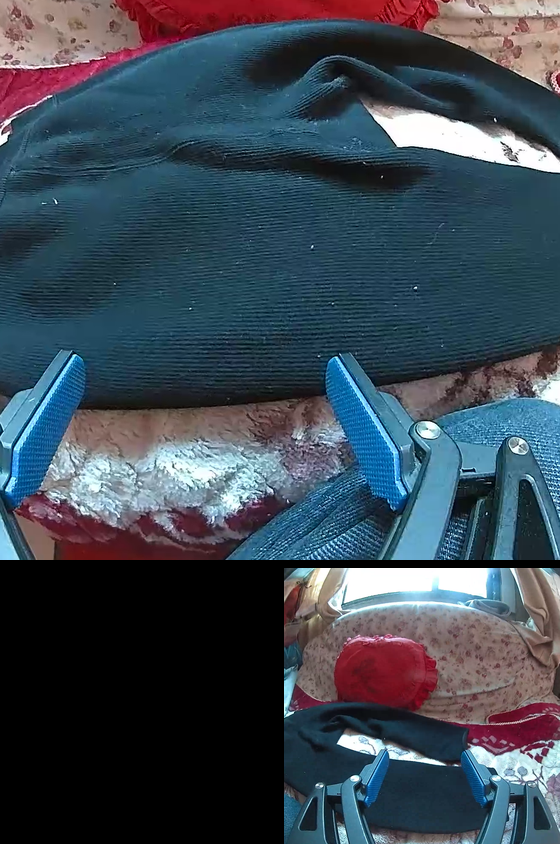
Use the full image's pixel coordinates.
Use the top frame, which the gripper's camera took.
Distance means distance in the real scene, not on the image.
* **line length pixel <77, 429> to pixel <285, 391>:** 10.3 centimetres.
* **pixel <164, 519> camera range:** 14.7 centimetres.
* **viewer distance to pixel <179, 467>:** 14.0 centimetres.
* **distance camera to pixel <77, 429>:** 14.0 centimetres.
